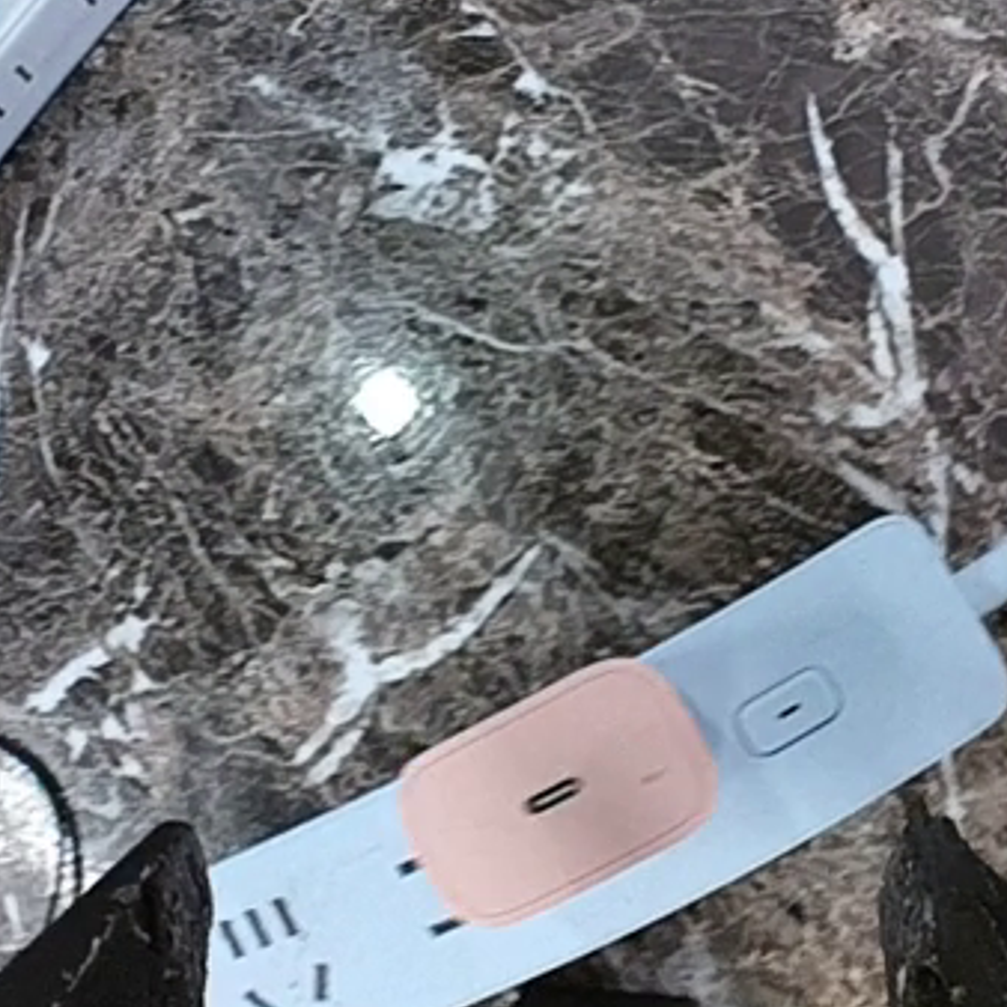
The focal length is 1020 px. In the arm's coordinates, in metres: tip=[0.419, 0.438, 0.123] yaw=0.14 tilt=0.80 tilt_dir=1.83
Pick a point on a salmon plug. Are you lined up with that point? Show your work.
Salmon plug: pixel (561, 791)
Spot straight below the gripper: (579, 840)
Gap right in the image ≈ -0.002 m
Gap up in the image ≈ 0.006 m
Image right, in the arm's axes = (cos(yaw), sin(yaw)) = (cos(0.14), sin(0.14)) = (0.990, 0.140)
Image up, in the arm's axes = (-sin(yaw), cos(yaw)) = (-0.140, 0.990)
Move = gap right · image right + gap up · image up = -0.002 · (0.990, 0.140) + 0.006 · (-0.140, 0.990) = (-0.003, 0.006) m
New position = tip + move = (0.419, 0.438) + (-0.003, 0.006) = (0.416, 0.444) m
Length of the move = √((-0.003)² + 0.006²) = 0.007 m
Lined up (within 0.02 m)? 0.007 < 0.02, so yes
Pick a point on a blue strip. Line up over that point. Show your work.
Blue strip: pixel (898, 674)
Spot straight below the gripper: (579, 840)
Gap right in the image ≈ 0.053 m
Gap up in the image ≈ 0.022 m
Image right, in the arm's axes = (cos(yaw), sin(yaw)) = (cos(0.14), sin(0.14)) = (0.990, 0.140)
Image up, in the arm's axes = (-sin(yaw), cos(yaw)) = (-0.140, 0.990)
Move = gap right · image right + gap up · image up = 0.053 · (0.990, 0.140) + 0.022 · (-0.140, 0.990) = (0.049, 0.029) m
New position = tip + move = (0.419, 0.438) + (0.049, 0.029) = (0.468, 0.467) m
Length of the move = √(0.049² + 0.029²) = 0.057 m
Lined up before the move (within 0.02 m)? 0.057 ≥ 0.02, so no
